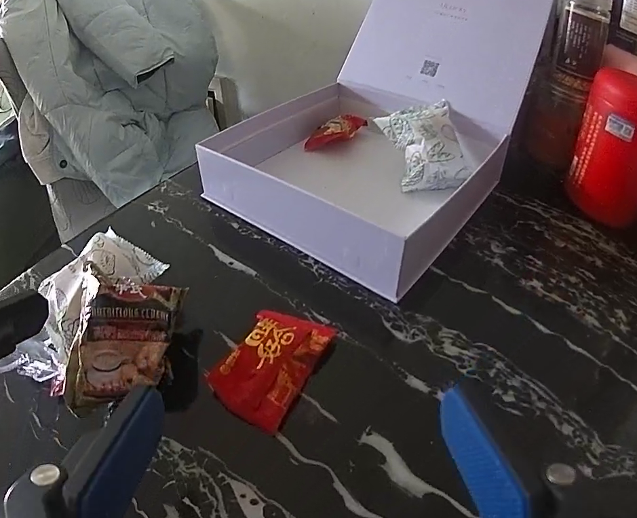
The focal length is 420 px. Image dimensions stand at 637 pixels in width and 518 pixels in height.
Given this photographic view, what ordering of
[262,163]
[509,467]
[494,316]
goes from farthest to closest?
[262,163], [494,316], [509,467]

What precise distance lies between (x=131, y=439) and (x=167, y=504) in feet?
0.473

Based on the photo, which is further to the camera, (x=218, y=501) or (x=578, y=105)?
(x=578, y=105)

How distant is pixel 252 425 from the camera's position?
231 mm

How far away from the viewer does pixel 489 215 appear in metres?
0.382

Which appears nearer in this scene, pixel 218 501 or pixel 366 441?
pixel 218 501

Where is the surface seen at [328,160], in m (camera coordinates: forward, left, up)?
(0.449, -0.012, 0.108)

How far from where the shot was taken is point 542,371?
0.830 ft

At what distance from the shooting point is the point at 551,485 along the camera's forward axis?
67mm

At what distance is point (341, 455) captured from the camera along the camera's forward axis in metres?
0.218

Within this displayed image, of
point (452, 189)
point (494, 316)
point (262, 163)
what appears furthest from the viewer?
point (262, 163)

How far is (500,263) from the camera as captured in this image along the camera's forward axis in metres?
0.333

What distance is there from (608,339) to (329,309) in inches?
8.93

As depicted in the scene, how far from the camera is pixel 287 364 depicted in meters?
0.243

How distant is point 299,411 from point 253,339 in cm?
5.2

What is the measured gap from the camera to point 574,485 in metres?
0.066

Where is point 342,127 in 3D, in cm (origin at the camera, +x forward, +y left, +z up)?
(45.9, -2.8, 15.0)

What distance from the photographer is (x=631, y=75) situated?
1.022ft

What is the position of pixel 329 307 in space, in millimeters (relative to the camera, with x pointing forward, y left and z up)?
(301, -8, -35)

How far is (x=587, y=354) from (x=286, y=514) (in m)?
0.238

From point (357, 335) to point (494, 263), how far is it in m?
0.143

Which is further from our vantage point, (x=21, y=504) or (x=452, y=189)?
(x=452, y=189)

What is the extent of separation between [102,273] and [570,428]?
32.7cm
